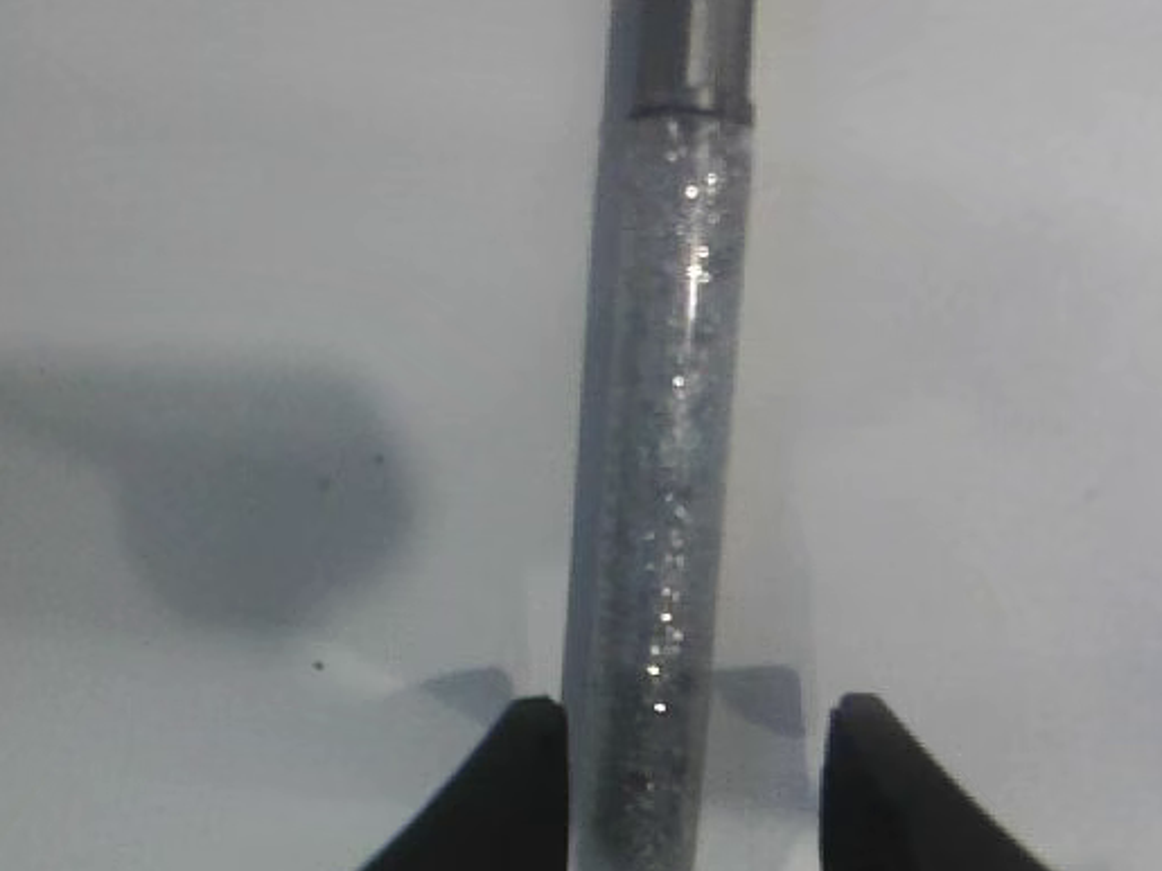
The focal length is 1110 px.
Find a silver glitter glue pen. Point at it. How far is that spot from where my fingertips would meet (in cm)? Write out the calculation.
Where the fingertips would meet: pixel (694, 773), depth ≈ 12.0 cm
Silver glitter glue pen: pixel (668, 522), depth ≈ 12.7 cm
Forward = object depth − fingertip depth = 12.7 − 12.0 = 0.7 cm
Right of the fingertips ≈ -0.3 cm
Down from the fingertips ≈ -2.7 cm
Distance = √(forward² + right² + down²) = √(0.7² + (-0.3)² + (-2.7)²) = 2.8 cm
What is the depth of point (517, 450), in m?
0.13
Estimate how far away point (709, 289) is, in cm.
12.7
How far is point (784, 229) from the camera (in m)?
0.13
